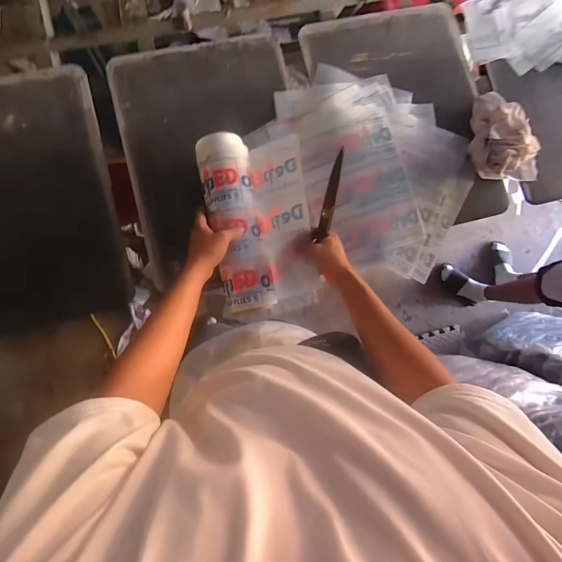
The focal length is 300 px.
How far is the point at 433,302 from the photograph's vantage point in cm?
147.3

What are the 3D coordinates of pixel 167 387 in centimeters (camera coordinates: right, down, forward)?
(-15.3, 14.4, 40.2)

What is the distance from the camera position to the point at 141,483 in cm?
23.9

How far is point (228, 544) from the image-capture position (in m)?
0.180

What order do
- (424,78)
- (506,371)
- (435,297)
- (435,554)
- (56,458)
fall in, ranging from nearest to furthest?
(435,554), (56,458), (424,78), (506,371), (435,297)

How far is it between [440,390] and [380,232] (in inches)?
15.07

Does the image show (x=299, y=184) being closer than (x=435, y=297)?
Yes

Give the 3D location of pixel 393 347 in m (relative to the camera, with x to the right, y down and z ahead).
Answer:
(0.160, 0.095, 0.425)

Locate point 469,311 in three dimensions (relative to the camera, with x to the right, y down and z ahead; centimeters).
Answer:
(95.1, 15.6, 150.0)

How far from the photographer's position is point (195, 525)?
0.615ft

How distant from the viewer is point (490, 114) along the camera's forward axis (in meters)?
0.693

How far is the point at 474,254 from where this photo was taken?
1.516 metres

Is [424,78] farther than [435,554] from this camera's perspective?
Yes

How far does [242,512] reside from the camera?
0.194 meters

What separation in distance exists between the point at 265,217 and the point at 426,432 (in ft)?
1.512

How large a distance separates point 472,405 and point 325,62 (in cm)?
76.4

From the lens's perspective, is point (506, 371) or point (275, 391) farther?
point (506, 371)

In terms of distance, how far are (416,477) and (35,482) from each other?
297mm

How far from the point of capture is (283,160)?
60.9cm

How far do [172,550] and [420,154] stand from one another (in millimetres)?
775

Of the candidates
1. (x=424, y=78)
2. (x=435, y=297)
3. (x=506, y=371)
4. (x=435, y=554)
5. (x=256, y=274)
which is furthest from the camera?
(x=435, y=297)

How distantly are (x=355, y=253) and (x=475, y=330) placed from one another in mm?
1172

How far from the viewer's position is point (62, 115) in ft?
2.146
